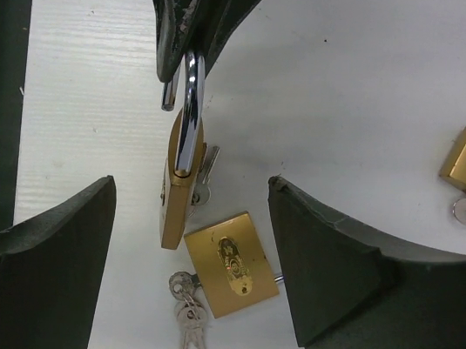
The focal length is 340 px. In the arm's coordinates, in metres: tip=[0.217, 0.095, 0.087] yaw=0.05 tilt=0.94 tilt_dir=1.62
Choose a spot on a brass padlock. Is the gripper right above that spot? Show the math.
Brass padlock: pixel (233, 270)
Spot straight below the gripper: (191, 182)
Offset right in the picture ≈ 0.027 m
Offset up in the picture ≈ -0.058 m
Picture right, in the arm's axes = (cos(yaw), sin(yaw)) = (cos(0.05), sin(0.05)) = (0.999, 0.050)
Picture up, in the arm's axes = (-sin(yaw), cos(yaw)) = (-0.050, 0.999)
Move = offset right × picture right + offset up × picture up = 0.027 × (0.999, 0.050) + (-0.058) × (-0.050, 0.999) = (0.030, -0.057) m
Goal = tip + move = (0.217, 0.095) + (0.030, -0.057) = (0.247, 0.038) m
Distance to move = √(0.030² + (-0.057)²) = 0.064 m
Lined up (within 0.02 m)? 0.064 ≥ 0.02, so no
